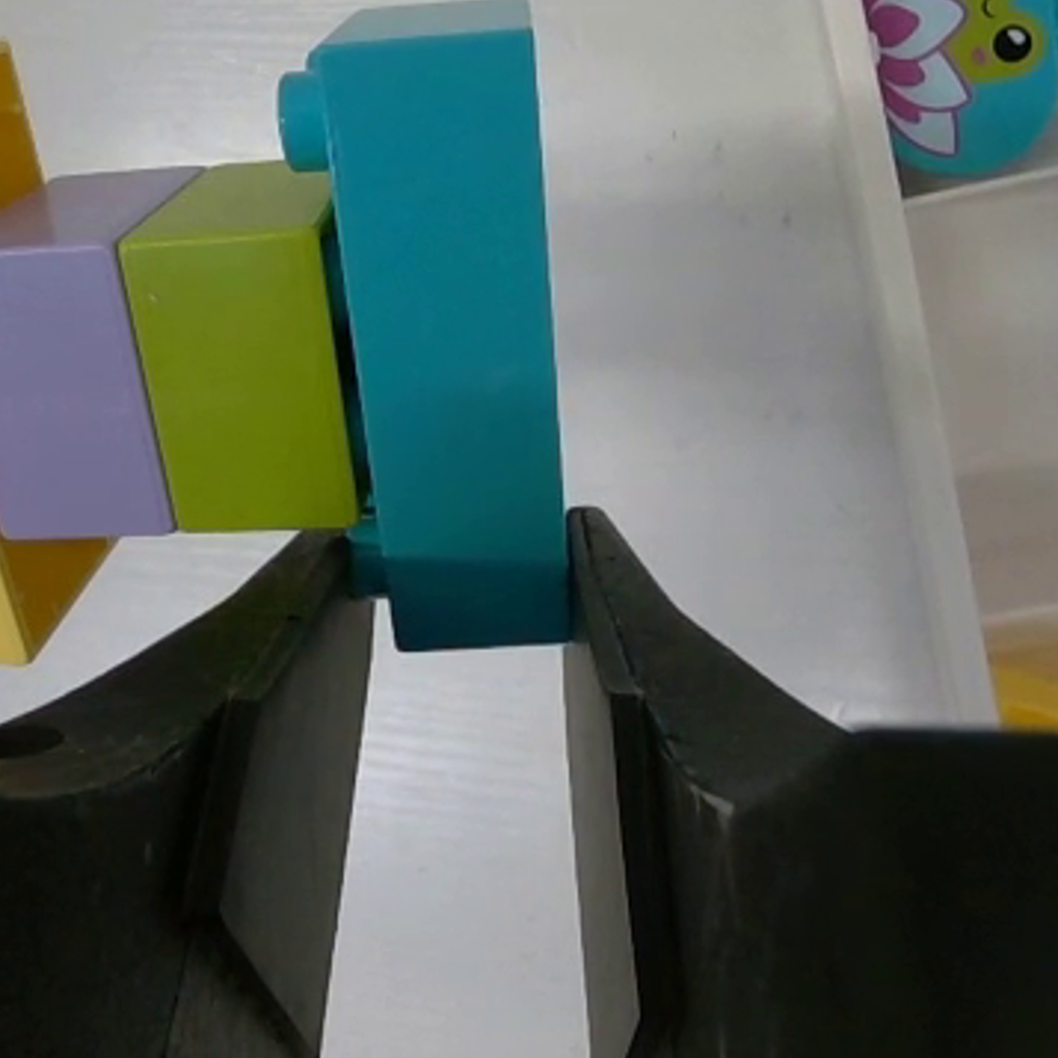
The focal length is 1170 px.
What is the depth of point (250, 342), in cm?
11.1
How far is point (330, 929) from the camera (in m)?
0.111
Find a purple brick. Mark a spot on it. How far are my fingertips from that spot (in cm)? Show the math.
Where the fingertips would meet: pixel (466, 532), depth ≈ 14.9 cm
Purple brick: pixel (28, 288), depth ≈ 10.9 cm
Ahead = object depth - fingertip depth = 10.9 - 14.9 = -4.0 cm
Right of the fingertips ≈ -4.0 cm
Down from the fingertips ≈ -2.8 cm
Total distance = sqrt(ahead^2 + right^2 + down^2) = sqrt((-4.0)^2 + (-4.0)^2 + (-2.8)^2) = 6.3 cm
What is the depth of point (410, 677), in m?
0.304
